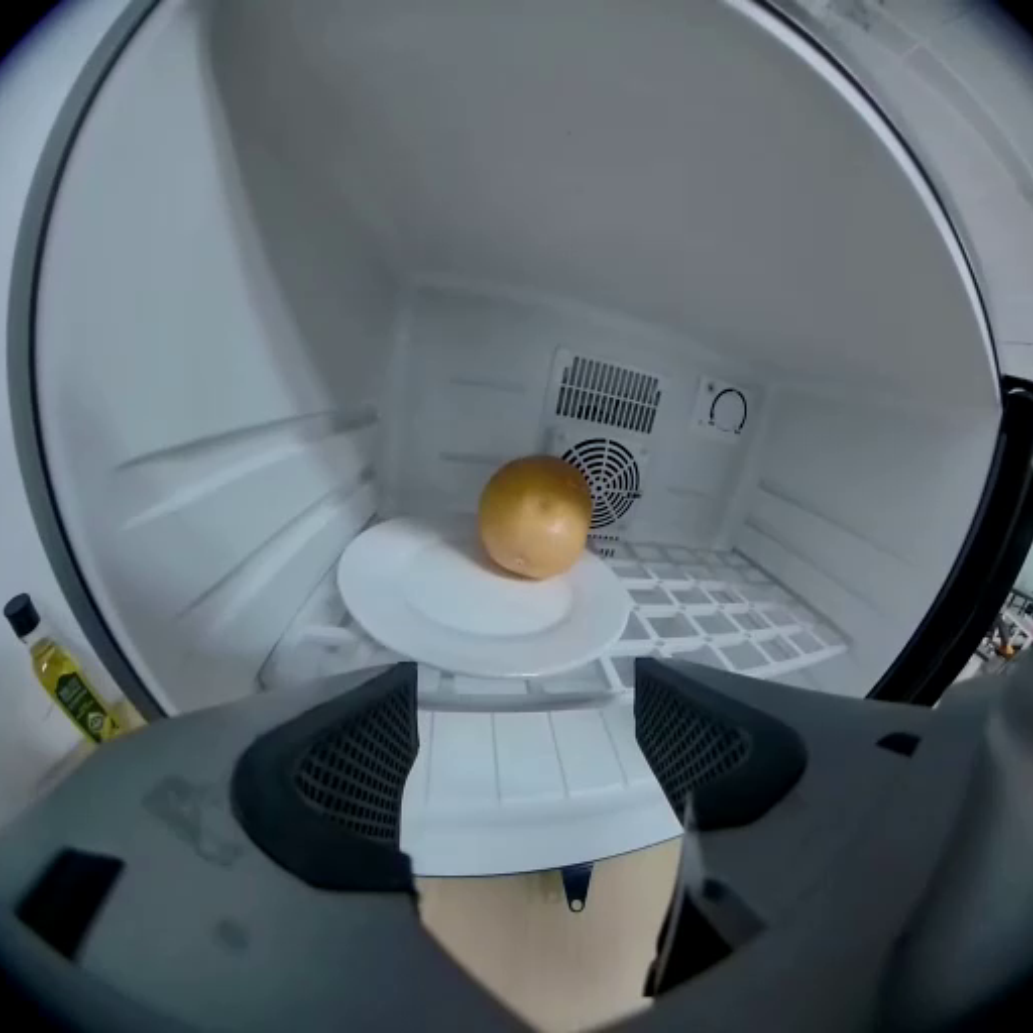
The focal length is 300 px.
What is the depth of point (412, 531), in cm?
19.3
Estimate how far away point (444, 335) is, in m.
0.19
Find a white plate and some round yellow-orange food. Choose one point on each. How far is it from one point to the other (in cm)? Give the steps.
White plate: at (481, 604), depth ≈ 14.9 cm
Round yellow-orange food: at (533, 519), depth ≈ 15.5 cm
Gap across the image ≈ 5.0 cm
Depth gap = 15.5 − 14.9 = 0.6 cm
Total distance = √(gap across the image² + depth gap²) = √(5.0² + 0.6²) = 5.0 cm
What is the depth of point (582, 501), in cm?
16.7
